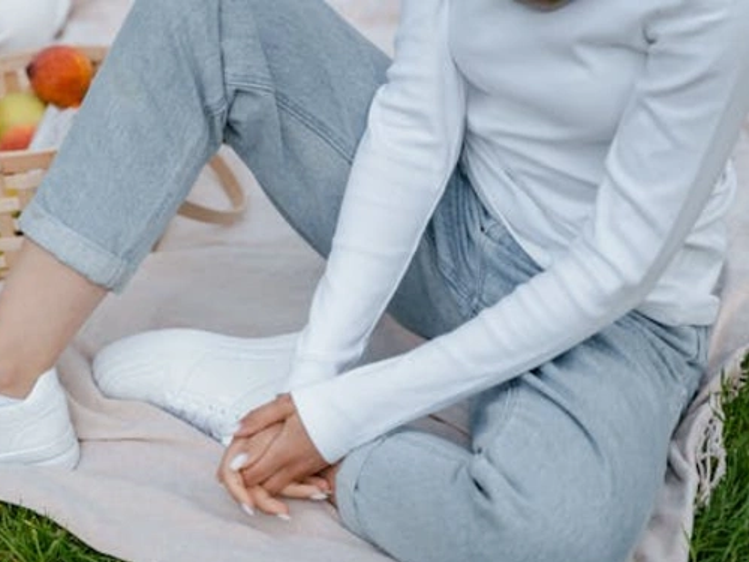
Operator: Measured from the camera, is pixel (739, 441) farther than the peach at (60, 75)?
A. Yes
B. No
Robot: B.
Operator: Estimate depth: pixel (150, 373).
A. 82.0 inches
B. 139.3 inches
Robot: A.
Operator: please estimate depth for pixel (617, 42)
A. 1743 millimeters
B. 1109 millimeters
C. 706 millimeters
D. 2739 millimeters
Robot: A.
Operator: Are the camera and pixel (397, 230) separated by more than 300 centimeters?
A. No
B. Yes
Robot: A.
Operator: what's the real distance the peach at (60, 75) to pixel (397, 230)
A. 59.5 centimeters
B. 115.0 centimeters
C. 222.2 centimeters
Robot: A.
